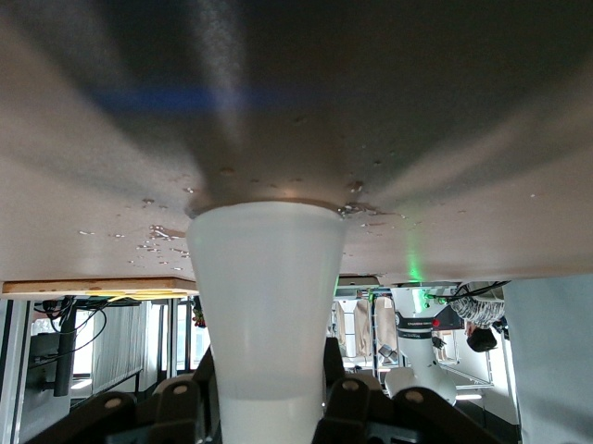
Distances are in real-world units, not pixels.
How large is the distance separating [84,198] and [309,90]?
9.6 cm

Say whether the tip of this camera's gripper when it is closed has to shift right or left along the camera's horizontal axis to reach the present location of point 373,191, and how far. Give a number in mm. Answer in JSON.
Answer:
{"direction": "right", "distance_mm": 37}

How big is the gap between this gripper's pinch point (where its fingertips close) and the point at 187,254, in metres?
0.14

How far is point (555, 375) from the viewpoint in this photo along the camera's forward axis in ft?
5.31

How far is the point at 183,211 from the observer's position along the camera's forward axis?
0.470 feet

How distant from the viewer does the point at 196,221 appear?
5.33 inches

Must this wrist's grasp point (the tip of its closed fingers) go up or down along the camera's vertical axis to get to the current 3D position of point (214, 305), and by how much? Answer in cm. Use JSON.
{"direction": "up", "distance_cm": 3.1}

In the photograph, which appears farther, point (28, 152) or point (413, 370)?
point (413, 370)

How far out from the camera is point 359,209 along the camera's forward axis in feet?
0.49

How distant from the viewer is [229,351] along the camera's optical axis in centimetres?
12.1

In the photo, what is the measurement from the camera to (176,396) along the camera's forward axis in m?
0.11

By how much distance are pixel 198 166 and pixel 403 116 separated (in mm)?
54

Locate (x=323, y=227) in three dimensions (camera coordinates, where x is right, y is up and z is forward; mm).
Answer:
(9, -1, 127)

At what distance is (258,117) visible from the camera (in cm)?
7.2

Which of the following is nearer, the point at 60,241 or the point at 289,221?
the point at 289,221

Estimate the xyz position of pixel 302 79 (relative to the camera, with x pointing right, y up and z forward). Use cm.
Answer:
(0.1, 2.4, 6.1)

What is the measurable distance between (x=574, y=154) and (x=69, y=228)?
201 millimetres

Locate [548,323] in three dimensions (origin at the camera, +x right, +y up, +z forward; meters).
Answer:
(1.163, -0.467, 1.656)

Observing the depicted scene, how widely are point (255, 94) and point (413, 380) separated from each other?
1245 mm

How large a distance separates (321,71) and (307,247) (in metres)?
0.07

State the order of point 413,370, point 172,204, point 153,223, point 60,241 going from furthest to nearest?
point 413,370 → point 60,241 → point 153,223 → point 172,204

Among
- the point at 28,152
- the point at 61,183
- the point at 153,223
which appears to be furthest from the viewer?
the point at 153,223

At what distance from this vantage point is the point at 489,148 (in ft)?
0.30

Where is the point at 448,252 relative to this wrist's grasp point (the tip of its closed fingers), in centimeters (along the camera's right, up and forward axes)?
(14.5, 3.4, 15.5)

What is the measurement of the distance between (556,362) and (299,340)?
1988mm

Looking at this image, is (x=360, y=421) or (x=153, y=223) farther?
(x=153, y=223)

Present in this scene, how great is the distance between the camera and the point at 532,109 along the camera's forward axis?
72 mm
